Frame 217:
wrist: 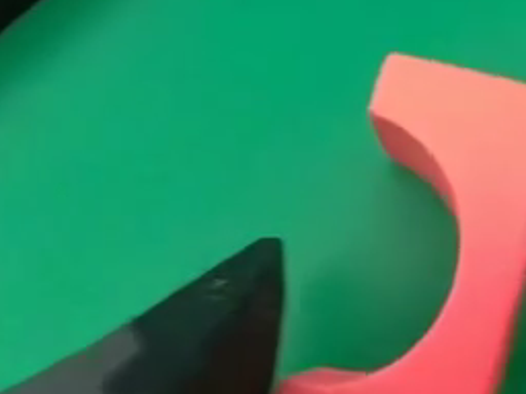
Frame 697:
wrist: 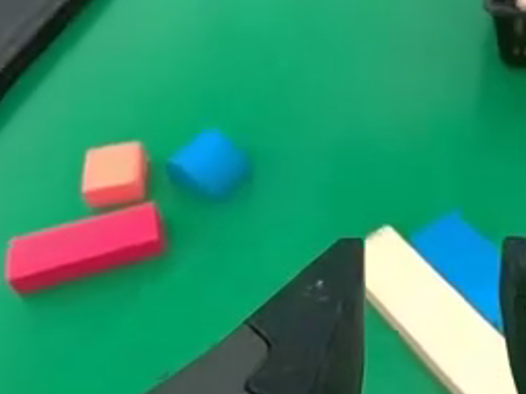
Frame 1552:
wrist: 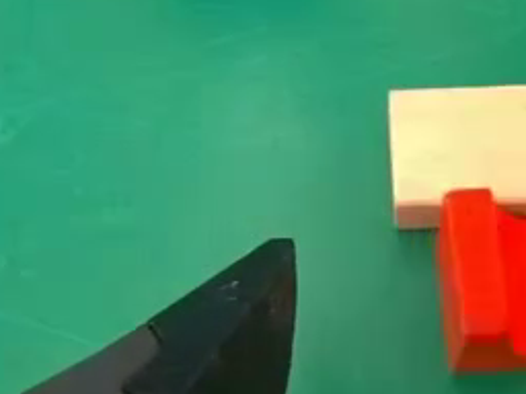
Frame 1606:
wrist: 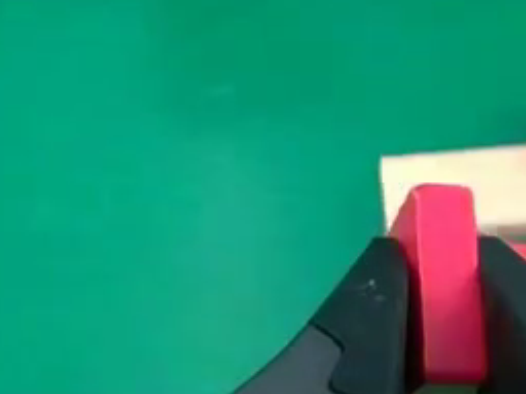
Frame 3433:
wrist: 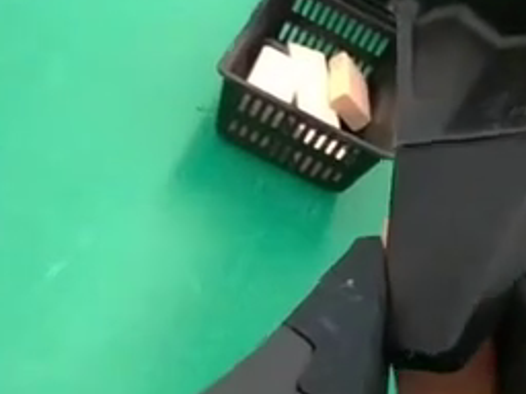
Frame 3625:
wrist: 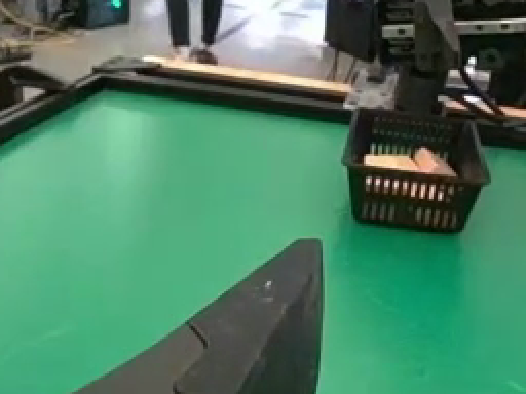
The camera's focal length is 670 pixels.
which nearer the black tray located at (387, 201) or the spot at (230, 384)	The spot at (230, 384).
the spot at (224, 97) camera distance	766mm.
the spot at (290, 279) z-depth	89mm.
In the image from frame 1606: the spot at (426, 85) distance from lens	253mm.
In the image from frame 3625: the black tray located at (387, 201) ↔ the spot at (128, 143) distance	269mm.
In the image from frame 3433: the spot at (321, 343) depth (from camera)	71mm.
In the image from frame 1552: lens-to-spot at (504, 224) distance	131mm.
